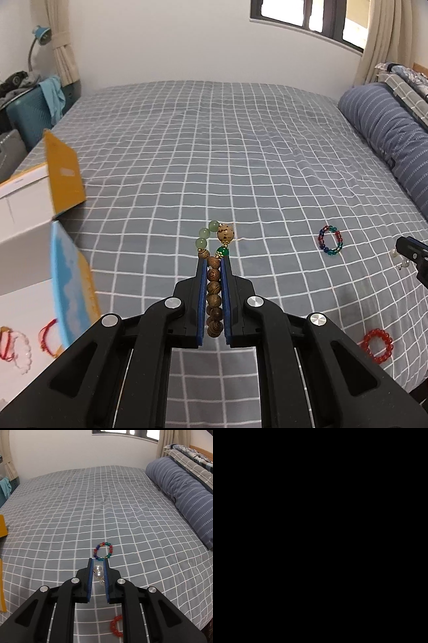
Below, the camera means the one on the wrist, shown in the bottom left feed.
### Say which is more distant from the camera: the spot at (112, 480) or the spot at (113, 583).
The spot at (112, 480)

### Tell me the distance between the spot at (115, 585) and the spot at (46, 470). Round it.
1.25 m

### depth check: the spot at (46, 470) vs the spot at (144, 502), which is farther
The spot at (46, 470)

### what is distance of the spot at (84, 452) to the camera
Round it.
0.73 m

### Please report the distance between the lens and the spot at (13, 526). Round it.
0.39 m

